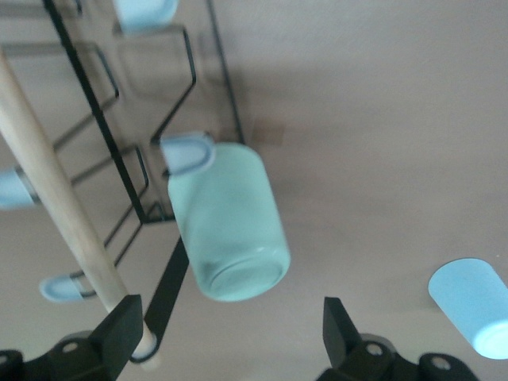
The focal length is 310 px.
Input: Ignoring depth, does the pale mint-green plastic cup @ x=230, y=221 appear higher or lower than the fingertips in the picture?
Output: The pale mint-green plastic cup @ x=230, y=221 is higher in the picture.
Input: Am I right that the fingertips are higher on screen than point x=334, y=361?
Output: Yes.
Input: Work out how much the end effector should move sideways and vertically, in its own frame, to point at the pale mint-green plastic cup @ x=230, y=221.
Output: Shift 0.006 m to the left and 0.035 m up.
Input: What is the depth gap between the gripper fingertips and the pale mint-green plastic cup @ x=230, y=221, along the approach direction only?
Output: 0.044 m along the approach axis.
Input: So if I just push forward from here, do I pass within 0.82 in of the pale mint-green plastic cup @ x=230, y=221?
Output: No.
